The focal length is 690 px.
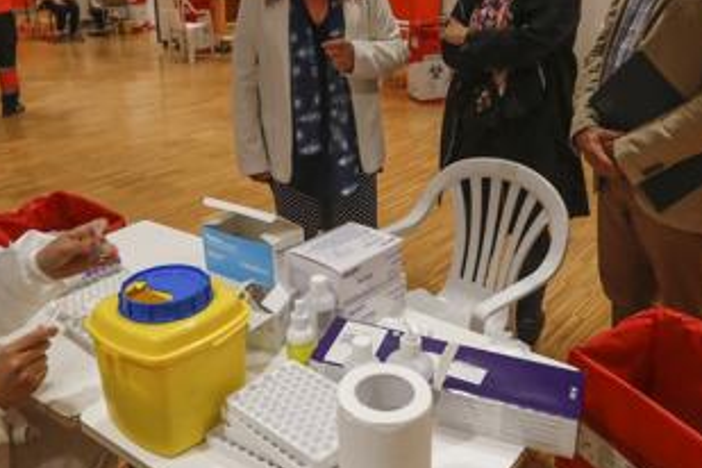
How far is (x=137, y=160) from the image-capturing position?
4.59 metres

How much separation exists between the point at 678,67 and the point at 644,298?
0.69m

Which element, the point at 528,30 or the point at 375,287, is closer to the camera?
the point at 375,287

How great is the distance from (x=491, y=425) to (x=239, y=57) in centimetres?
140

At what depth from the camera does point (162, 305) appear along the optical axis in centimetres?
97

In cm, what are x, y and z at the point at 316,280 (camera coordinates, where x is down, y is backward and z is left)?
(8, -122, 6)

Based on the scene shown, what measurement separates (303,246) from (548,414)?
513mm

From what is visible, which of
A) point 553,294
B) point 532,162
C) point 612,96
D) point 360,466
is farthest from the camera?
point 553,294

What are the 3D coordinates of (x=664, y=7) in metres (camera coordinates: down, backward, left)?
(-0.51, -1.52, -0.71)

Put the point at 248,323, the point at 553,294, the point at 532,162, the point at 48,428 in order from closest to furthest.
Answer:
the point at 248,323 < the point at 48,428 < the point at 532,162 < the point at 553,294

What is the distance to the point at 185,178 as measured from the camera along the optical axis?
4.26 meters

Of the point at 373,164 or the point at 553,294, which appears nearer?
the point at 373,164

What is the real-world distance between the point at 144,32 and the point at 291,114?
345 inches

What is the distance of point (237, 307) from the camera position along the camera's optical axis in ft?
3.42

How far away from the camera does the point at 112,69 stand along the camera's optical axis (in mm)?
7488

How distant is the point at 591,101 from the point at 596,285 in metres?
1.45

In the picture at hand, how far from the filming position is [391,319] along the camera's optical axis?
131 centimetres

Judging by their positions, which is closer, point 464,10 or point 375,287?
point 375,287

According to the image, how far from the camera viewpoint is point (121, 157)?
464 centimetres

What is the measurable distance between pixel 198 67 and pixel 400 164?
392cm

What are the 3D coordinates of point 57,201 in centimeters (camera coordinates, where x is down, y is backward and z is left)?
(-10, -201, 85)

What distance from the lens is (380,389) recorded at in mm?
885

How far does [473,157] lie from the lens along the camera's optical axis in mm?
2013
